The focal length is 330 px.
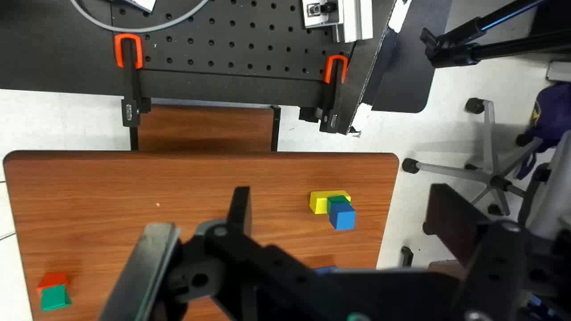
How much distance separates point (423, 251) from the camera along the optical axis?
5.750 ft

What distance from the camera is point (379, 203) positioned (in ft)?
1.970

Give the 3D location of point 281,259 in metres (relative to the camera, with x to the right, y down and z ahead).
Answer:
(-0.001, 0.028, 0.092)

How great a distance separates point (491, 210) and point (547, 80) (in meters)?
0.695

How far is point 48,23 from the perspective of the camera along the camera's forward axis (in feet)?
1.253

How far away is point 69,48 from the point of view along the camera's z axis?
1.298 feet

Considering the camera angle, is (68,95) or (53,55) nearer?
(53,55)

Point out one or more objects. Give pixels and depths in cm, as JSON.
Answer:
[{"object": "table", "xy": [200, 178], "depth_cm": 49.6}, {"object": "blue cube", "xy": [342, 217], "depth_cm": 47.9}, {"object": "yellow block", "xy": [321, 203], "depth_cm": 53.3}, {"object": "black bench", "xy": [223, 80], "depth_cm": 44.7}]

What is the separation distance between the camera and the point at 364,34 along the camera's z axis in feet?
1.419

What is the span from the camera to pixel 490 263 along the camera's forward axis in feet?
0.299

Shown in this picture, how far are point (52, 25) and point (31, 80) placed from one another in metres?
0.072

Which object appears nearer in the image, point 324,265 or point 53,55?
point 53,55

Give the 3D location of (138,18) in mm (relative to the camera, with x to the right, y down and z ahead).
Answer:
(-180, -174, 399)

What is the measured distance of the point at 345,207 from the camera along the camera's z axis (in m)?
0.492

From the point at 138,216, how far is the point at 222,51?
10.76 inches

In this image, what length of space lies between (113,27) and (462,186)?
1709 millimetres

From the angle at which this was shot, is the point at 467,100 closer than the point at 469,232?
No

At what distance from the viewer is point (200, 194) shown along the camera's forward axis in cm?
50.5
